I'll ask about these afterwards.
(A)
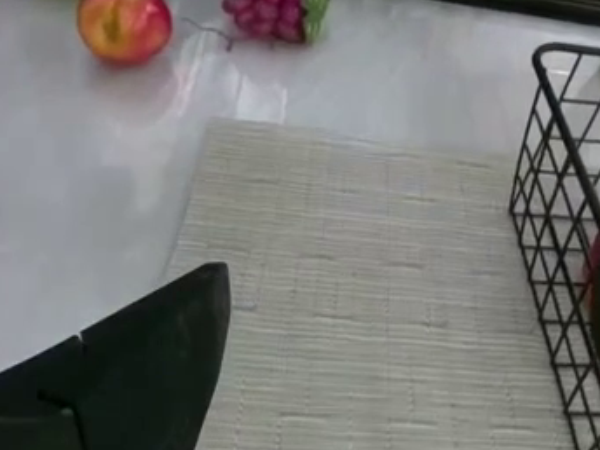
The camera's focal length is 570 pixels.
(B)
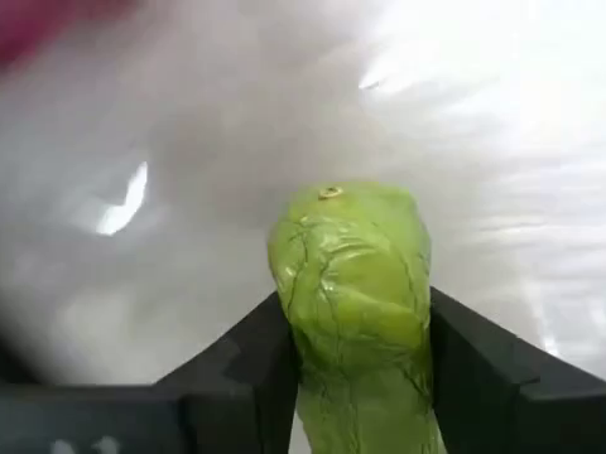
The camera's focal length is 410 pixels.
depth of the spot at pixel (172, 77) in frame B 117 millimetres
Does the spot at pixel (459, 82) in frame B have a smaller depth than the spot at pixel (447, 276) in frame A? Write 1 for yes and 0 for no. 1
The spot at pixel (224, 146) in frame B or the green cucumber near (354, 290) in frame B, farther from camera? The spot at pixel (224, 146) in frame B
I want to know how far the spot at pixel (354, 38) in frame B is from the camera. 113 millimetres
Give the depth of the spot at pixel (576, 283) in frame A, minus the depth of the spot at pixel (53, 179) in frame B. 219 millimetres
